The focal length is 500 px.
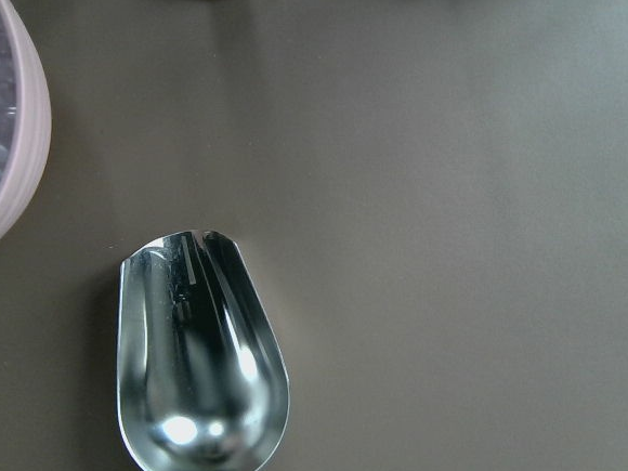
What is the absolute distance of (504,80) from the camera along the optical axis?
0.323 meters

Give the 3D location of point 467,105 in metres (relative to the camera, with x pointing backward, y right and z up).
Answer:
(-0.322, 0.098, 0.083)

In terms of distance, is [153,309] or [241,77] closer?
[153,309]

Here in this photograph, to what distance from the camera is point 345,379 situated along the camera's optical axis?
32.3 cm

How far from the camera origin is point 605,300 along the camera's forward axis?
0.330 meters

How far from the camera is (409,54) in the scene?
32.0 cm

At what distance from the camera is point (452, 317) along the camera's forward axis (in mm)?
325

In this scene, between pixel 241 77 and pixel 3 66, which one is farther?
pixel 241 77

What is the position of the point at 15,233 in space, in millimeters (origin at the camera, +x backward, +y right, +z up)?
(-311, -188, 1)

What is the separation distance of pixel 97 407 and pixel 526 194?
30.7 centimetres

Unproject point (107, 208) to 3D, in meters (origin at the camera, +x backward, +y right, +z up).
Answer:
(-0.313, -0.130, 0.017)

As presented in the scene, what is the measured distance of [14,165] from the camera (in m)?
0.214

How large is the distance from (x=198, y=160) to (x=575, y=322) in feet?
0.869

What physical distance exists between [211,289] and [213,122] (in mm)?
105

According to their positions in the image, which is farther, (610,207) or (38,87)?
(610,207)

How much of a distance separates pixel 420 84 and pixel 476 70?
37 millimetres

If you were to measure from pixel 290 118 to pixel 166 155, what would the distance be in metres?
0.082

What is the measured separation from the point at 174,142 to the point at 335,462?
23.0cm

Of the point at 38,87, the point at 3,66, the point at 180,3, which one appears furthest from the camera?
the point at 180,3

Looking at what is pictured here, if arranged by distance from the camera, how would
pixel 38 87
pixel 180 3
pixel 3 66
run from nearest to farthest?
1. pixel 38 87
2. pixel 3 66
3. pixel 180 3

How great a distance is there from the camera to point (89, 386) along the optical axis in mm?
315

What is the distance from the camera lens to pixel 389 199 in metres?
0.322

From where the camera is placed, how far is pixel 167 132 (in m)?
0.314
